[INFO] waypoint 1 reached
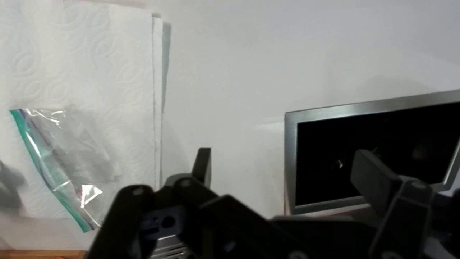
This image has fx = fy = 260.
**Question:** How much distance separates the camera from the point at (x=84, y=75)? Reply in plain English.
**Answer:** The point at (x=84, y=75) lies at roughly 11.1 inches from the camera.

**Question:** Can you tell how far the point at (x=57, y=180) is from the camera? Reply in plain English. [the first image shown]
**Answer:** The photo places the point at (x=57, y=180) at a depth of 12.5 inches.

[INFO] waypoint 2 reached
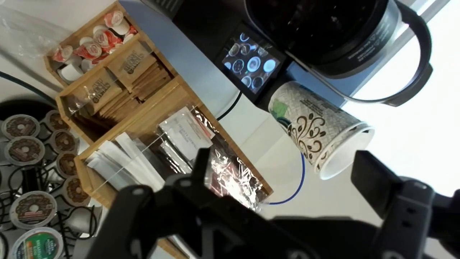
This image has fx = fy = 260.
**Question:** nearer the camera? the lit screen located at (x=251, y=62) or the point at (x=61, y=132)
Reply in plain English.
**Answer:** Between the lit screen located at (x=251, y=62) and the point at (x=61, y=132), the one closer to the camera is the lit screen located at (x=251, y=62).

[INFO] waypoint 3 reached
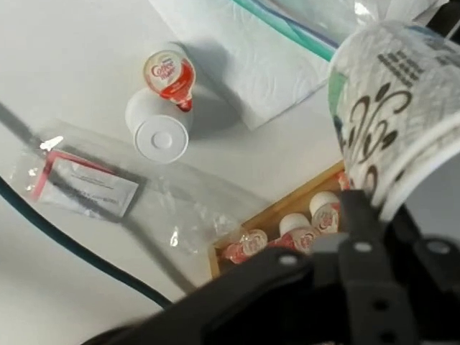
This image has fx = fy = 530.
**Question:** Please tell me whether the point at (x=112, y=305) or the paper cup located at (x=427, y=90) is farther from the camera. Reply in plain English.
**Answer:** Of the point at (x=112, y=305) and the paper cup located at (x=427, y=90), the one with the larger depth is the point at (x=112, y=305).

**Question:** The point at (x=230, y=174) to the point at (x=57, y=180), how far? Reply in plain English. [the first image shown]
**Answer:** Between the point at (x=230, y=174) and the point at (x=57, y=180), the distance is 8.5 inches.

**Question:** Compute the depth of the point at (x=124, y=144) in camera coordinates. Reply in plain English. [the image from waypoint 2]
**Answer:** In camera coordinates, the point at (x=124, y=144) has a depth of 13.0 inches.

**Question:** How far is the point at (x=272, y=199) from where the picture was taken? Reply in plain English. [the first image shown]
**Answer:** The photo places the point at (x=272, y=199) at a depth of 16.0 inches.

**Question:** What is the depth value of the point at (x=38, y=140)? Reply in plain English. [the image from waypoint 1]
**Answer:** The point at (x=38, y=140) appears at a camera distance of 11.8 inches.

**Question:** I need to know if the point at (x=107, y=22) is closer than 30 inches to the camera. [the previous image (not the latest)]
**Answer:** yes

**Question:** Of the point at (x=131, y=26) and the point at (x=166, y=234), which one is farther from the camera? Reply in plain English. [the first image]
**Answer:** Comparing the point at (x=166, y=234) with the point at (x=131, y=26), the object at greater depth is the point at (x=131, y=26).

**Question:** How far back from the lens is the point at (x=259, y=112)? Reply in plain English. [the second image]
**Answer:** The distance from the camera to the point at (x=259, y=112) is 37.8 inches.

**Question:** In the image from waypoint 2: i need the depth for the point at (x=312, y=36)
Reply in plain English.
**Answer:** From where the picture was taken, the point at (x=312, y=36) is about 13.0 inches away.

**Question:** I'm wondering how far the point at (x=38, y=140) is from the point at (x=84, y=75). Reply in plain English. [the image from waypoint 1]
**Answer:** The point at (x=84, y=75) and the point at (x=38, y=140) sit about 3.8 inches from each other.

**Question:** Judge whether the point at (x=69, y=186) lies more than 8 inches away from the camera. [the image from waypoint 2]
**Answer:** yes

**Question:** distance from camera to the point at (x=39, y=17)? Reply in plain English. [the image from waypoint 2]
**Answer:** The estimated depth of the point at (x=39, y=17) from the camera is 17.2 inches.

